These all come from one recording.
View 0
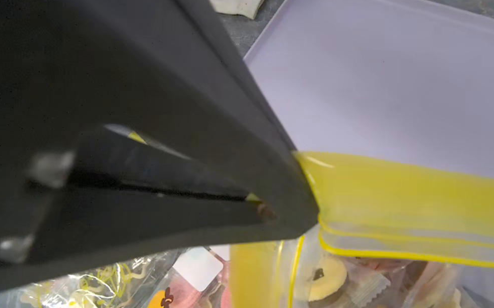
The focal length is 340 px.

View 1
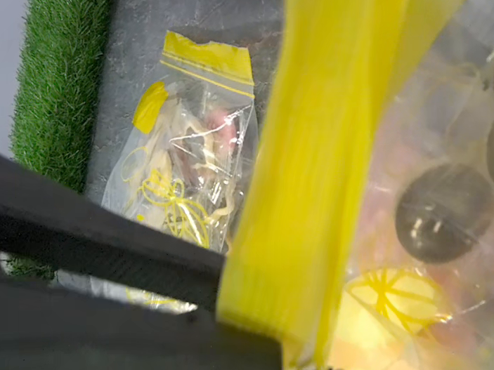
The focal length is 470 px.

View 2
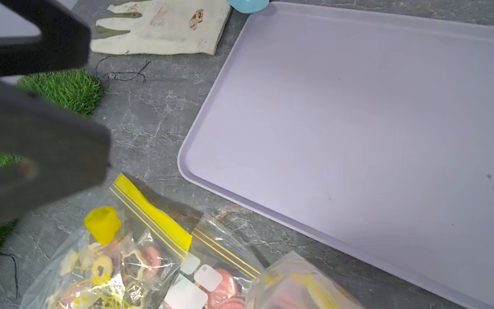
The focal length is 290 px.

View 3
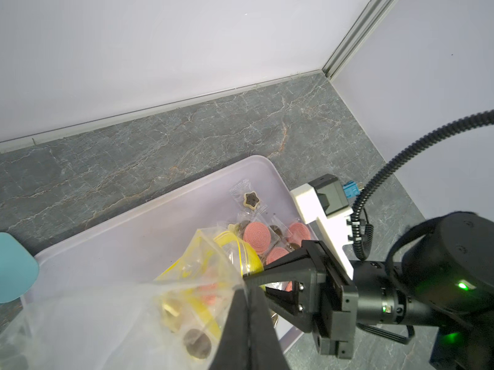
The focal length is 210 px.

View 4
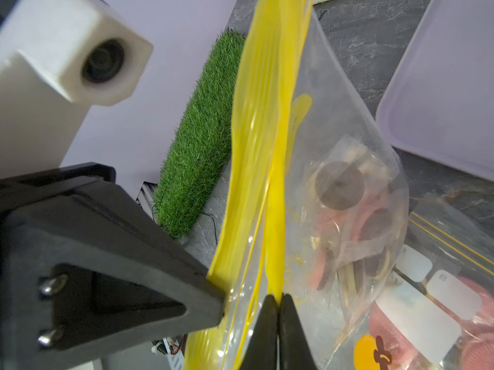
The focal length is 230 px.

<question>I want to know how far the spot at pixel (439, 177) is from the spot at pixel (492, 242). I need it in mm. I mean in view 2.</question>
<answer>~67 millimetres</answer>
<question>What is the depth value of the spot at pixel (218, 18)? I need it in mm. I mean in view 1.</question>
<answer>~347 millimetres</answer>
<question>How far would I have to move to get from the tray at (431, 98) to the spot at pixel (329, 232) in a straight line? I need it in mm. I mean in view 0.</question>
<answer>~319 millimetres</answer>
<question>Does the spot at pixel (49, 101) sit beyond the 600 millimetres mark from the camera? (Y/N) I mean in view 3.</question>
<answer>N</answer>
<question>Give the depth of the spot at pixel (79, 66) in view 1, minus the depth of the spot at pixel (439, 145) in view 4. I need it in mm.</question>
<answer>311 millimetres</answer>
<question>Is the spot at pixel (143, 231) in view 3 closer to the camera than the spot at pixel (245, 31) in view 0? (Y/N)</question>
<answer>Y</answer>
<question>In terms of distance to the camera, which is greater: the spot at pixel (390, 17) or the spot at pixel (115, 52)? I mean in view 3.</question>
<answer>the spot at pixel (390, 17)</answer>
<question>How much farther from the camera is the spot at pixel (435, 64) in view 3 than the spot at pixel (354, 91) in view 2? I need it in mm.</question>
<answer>80 millimetres</answer>
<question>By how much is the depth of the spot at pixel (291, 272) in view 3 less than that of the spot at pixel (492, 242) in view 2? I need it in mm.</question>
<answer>69 millimetres</answer>
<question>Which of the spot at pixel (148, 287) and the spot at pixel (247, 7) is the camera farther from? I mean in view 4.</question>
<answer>the spot at pixel (247, 7)</answer>
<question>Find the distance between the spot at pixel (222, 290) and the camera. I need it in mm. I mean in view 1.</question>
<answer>~95 millimetres</answer>
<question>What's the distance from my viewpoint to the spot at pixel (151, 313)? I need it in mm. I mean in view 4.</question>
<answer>~103 millimetres</answer>
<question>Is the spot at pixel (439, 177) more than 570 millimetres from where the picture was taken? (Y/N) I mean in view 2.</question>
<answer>N</answer>
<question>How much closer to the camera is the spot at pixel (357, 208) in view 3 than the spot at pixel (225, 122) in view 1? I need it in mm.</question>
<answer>94 millimetres</answer>
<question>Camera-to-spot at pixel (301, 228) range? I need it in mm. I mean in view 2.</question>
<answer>~310 millimetres</answer>
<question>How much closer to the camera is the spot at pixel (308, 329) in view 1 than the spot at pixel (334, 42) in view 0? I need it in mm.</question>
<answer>319 millimetres</answer>
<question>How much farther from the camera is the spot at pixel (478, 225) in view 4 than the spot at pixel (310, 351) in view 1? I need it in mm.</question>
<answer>53 millimetres</answer>
